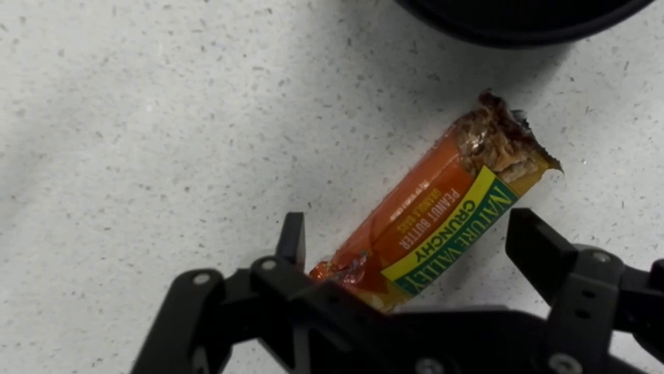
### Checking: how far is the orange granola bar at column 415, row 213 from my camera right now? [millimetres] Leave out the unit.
170

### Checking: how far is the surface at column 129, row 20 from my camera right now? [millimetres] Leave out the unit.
152

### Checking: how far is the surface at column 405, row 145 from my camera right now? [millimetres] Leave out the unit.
182

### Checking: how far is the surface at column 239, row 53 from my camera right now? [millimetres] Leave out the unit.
160

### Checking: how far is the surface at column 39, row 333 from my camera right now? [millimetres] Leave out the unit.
195

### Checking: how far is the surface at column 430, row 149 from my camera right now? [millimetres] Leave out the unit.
181

